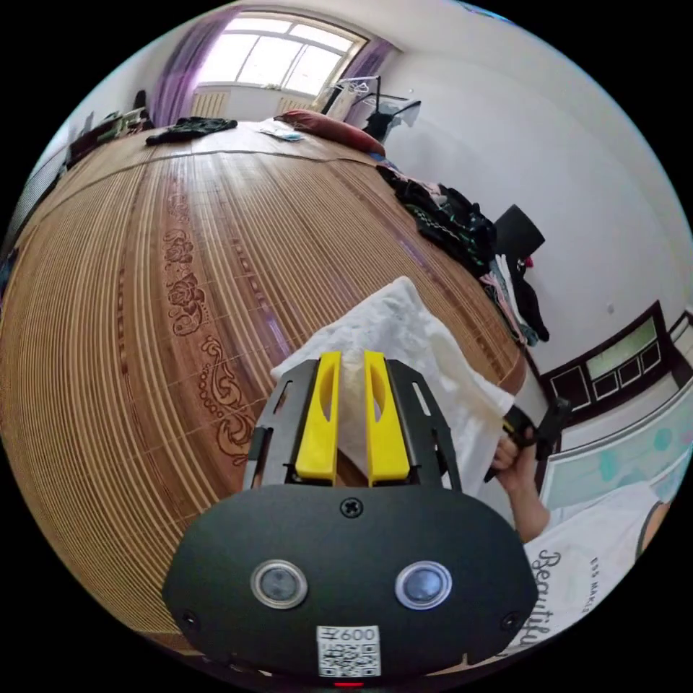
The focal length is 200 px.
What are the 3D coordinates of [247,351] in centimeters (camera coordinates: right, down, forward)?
(-15.7, -0.3, 28.4)

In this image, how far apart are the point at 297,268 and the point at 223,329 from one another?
0.20 meters

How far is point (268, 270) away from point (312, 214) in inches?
11.17

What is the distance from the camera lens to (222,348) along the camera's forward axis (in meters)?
0.27

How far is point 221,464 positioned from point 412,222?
986 millimetres

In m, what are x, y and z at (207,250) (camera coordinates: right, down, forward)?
(-0.284, -0.202, 0.313)

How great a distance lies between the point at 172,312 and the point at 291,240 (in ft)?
1.00

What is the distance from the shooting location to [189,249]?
294 millimetres

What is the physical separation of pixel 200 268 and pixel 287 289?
17.3 centimetres

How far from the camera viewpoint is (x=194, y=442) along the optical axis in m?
0.20

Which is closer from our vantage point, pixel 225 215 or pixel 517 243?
pixel 225 215

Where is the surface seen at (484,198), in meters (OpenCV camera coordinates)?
(2.297, -2.665, 2.450)

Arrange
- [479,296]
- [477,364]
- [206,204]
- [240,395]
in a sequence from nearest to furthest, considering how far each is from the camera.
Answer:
[240,395], [206,204], [477,364], [479,296]

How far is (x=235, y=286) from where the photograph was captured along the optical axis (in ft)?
1.03

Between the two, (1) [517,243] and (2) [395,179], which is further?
(1) [517,243]

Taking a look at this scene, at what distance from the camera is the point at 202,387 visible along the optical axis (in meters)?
0.23

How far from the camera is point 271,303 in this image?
13.17 inches

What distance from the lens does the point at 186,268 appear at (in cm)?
28.1

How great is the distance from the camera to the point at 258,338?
300 mm

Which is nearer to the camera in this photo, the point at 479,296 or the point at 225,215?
the point at 225,215

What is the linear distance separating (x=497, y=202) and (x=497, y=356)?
12.002ft

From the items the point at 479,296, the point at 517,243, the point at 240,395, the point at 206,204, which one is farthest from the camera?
the point at 517,243

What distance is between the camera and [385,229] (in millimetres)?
635
